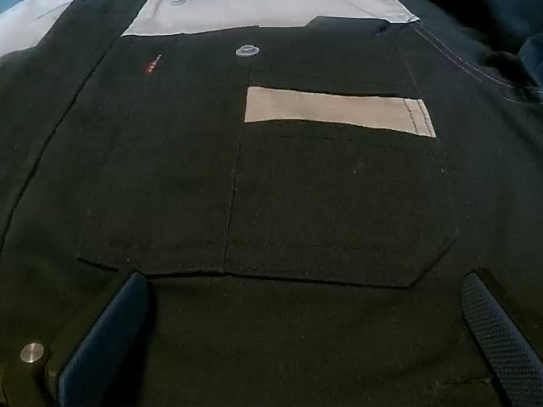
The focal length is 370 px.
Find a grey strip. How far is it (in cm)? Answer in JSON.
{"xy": [339, 114], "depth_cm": 13.8}
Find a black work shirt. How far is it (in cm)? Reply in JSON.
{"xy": [309, 189], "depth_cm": 11.6}
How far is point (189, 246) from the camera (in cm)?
10.4
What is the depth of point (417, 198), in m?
0.114
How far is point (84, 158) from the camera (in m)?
0.127
